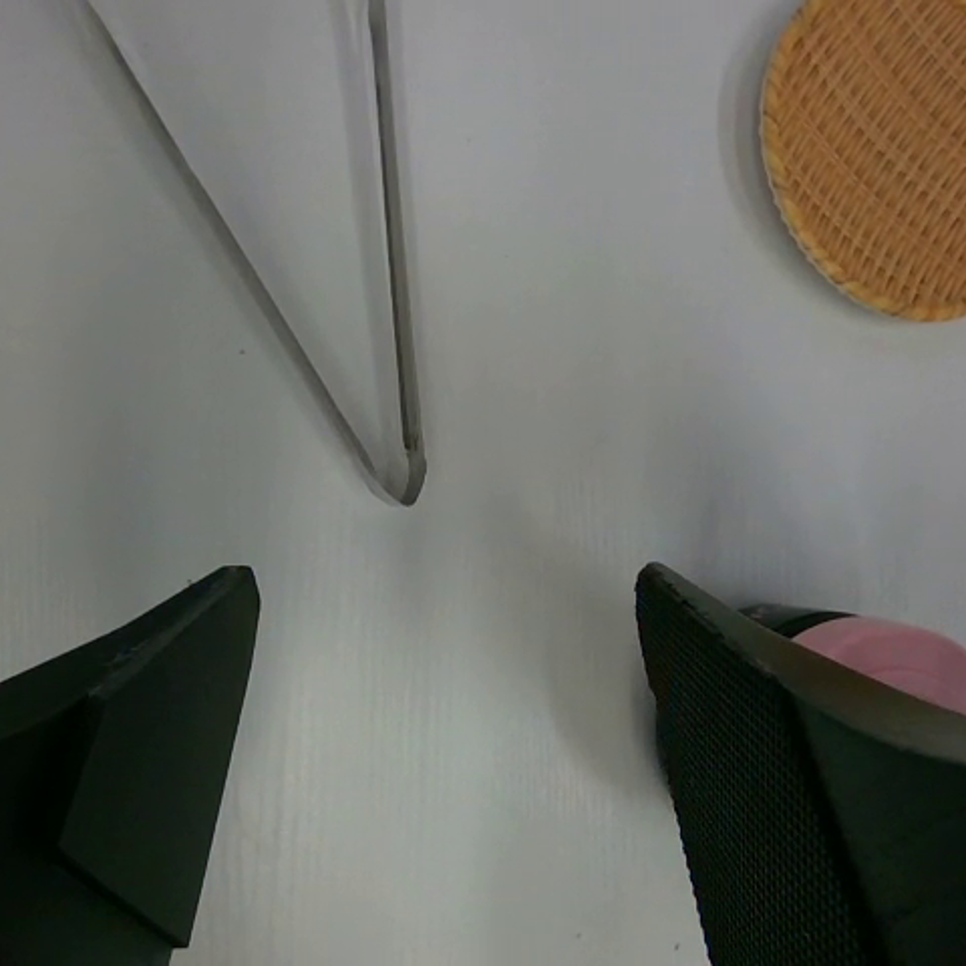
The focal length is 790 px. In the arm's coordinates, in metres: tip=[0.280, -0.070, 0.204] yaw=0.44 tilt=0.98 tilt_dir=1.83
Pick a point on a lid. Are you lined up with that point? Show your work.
Lid: pixel (918, 675)
Where the gripper would land if it went straight down: (330, 567)
Offset right in the image ≈ 0.225 m
Offset up in the image ≈ -0.044 m
Image right, in the arm's axes = (cos(yaw), sin(yaw)) = (cos(0.44), sin(0.44)) = (0.905, 0.426)
Image up, in the arm's axes = (-sin(yaw), cos(yaw)) = (-0.426, 0.905)
Move = offset right × image right + offset up × image up = 0.225 × (0.905, 0.426) + (-0.044) × (-0.426, 0.905) = (0.222, 0.056) m
Target = tip + move = (0.280, -0.070) + (0.222, 0.056) = (0.502, -0.014) m
Distance to move = √(0.222² + 0.056²) = 0.229 m
Lined up (within 0.02 m)? 0.229 ≥ 0.02, so no
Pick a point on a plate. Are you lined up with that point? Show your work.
Plate: pixel (910, 149)
Where the gripper would land if it went straight down: (330, 567)
Offset right in the image ≈ 0.295 m
Offset up in the image ≈ 0.211 m
Image right, in the arm's axes = (cos(yaw), sin(yaw)) = (cos(0.44), sin(0.44)) = (0.905, 0.426)
Image up, in the arm's axes = (-sin(yaw), cos(yaw)) = (-0.426, 0.905)
Move = offset right × image right + offset up × image up = 0.295 × (0.905, 0.426) + 0.211 × (-0.426, 0.905) = (0.177, 0.317) m
Target = tip + move = (0.280, -0.070) + (0.177, 0.317) = (0.457, 0.247) m
Distance to move = √(0.177² + 0.317²) = 0.363 m
Lined up (within 0.02 m)? 0.363 ≥ 0.02, so no
